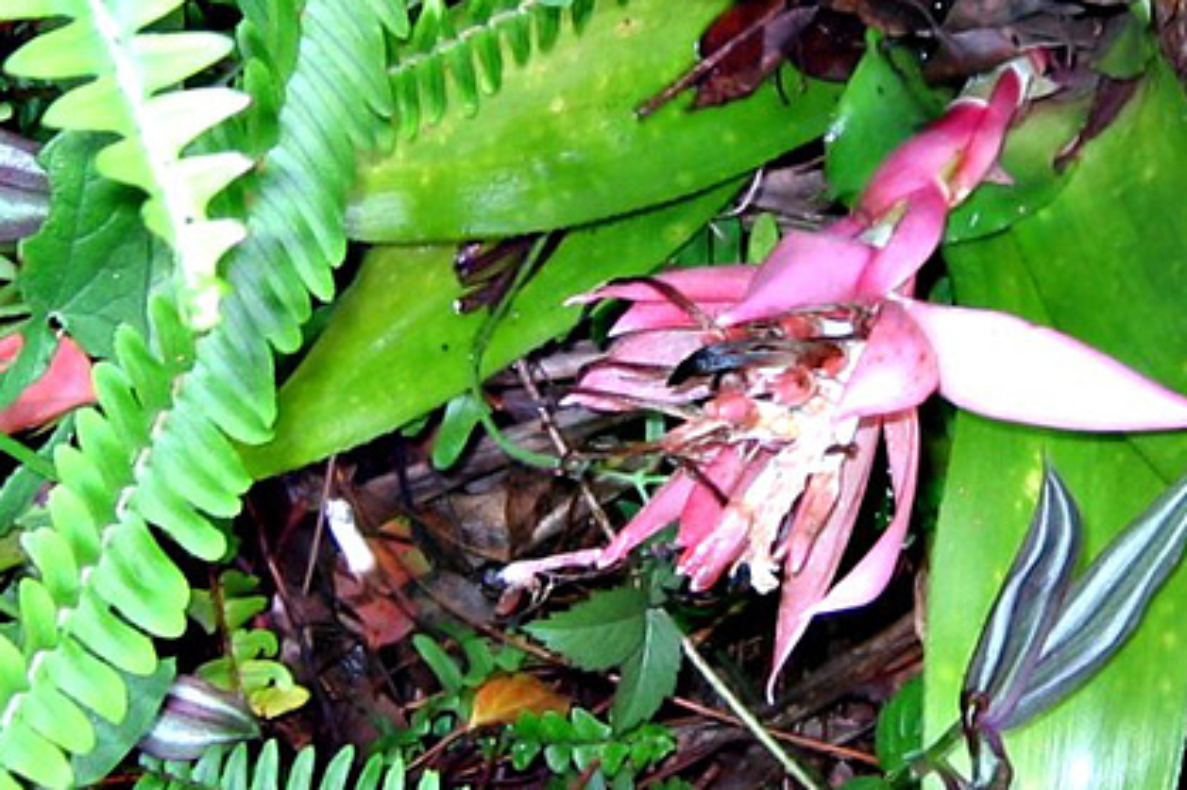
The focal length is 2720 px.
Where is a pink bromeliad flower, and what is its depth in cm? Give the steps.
Position in the image: (837, 380)
Edges: (508, 579), (1029, 75)
Apparent size = √((1029 - 508)² + (579 - 75)²) = 725 px
Real size ≈ 17.4 cm
Distance from the camera = focal length × real size / apparent size = 2720 × 17.4 / 725 = 65.3 cm
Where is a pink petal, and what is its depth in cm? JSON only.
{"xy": [1043, 375], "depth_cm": 62.6}
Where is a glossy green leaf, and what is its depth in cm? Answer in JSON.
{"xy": [1060, 754], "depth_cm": 67.7}
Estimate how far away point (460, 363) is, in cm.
71.2
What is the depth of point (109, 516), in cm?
59.0
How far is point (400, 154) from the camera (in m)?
0.673
